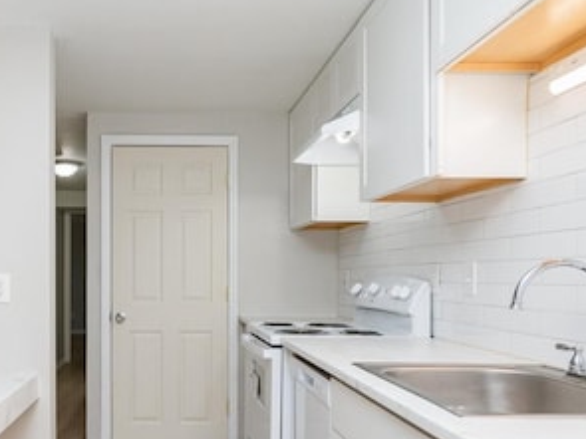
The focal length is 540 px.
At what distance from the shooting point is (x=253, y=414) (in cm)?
266

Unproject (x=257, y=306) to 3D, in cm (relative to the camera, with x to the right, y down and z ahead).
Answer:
(-26, 60, 373)

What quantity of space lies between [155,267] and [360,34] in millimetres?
1944

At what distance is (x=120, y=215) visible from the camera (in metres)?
3.54

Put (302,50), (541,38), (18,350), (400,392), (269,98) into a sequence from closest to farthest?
(400,392) → (541,38) → (18,350) → (302,50) → (269,98)

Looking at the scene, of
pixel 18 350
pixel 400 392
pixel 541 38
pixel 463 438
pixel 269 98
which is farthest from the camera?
pixel 269 98

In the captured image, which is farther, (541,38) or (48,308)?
(48,308)

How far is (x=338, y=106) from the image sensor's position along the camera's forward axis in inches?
110

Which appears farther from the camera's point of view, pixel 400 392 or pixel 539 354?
pixel 539 354

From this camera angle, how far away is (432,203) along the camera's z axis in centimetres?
256

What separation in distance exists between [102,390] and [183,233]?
47.3 inches

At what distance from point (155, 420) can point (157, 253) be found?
44.5 inches

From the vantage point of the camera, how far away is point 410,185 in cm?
203

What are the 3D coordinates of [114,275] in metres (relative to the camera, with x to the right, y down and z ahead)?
(-1.21, 0.38, 3.50)

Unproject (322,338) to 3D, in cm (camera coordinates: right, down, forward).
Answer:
(11, 52, 241)

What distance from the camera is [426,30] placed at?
191 centimetres

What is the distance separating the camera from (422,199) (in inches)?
97.7

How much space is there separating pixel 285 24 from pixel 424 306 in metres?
1.36

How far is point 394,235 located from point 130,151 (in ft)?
5.90

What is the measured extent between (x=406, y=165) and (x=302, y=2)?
0.82 metres

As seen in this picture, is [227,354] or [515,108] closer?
[515,108]

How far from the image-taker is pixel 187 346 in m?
3.59

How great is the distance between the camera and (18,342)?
6.99 feet
